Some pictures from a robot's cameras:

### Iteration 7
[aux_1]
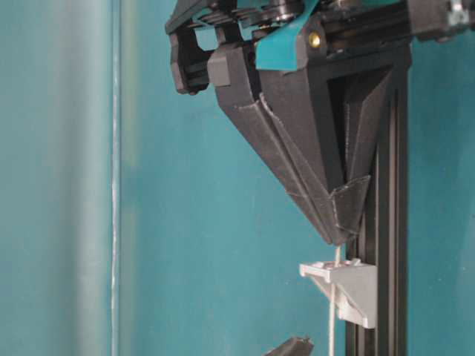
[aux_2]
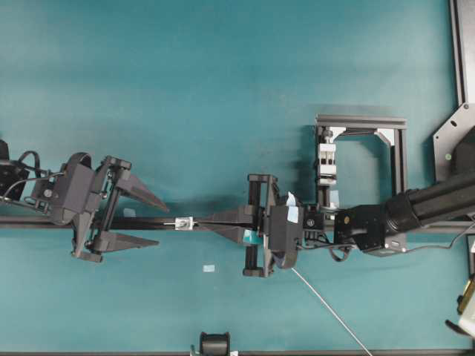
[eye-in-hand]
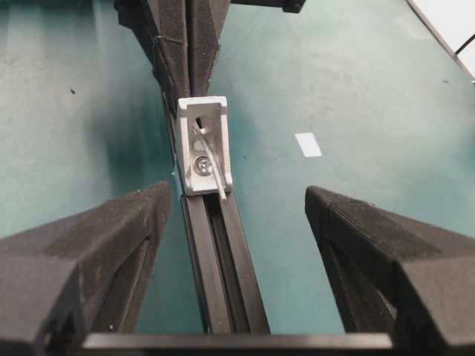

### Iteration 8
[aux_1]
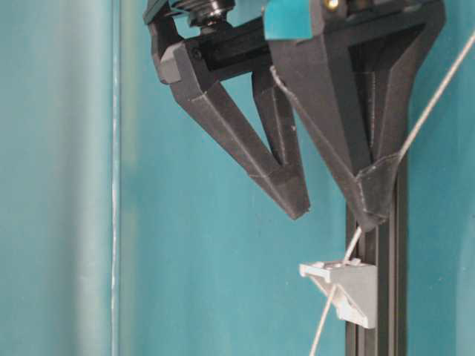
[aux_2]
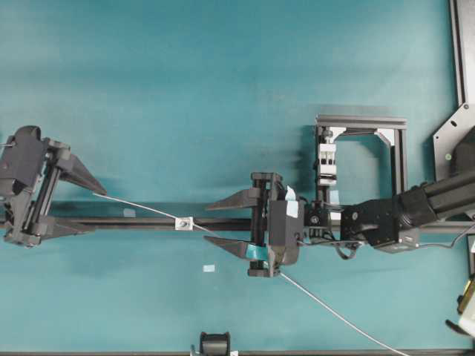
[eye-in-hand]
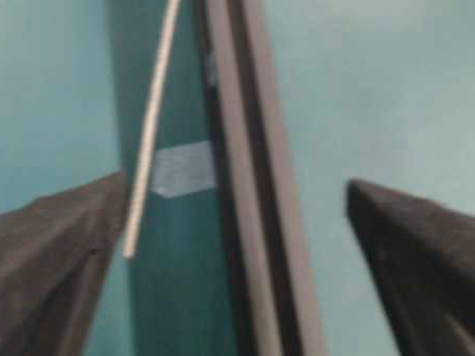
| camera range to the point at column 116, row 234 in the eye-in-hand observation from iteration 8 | 7 inches |
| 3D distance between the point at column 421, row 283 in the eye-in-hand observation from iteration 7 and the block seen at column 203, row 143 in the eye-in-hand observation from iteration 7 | 5 inches |
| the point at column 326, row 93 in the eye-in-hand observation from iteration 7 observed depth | 12 inches |
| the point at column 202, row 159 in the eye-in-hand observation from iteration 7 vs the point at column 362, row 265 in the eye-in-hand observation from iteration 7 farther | the point at column 202, row 159 in the eye-in-hand observation from iteration 7 |
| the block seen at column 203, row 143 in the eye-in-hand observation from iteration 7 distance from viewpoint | 8 inches |
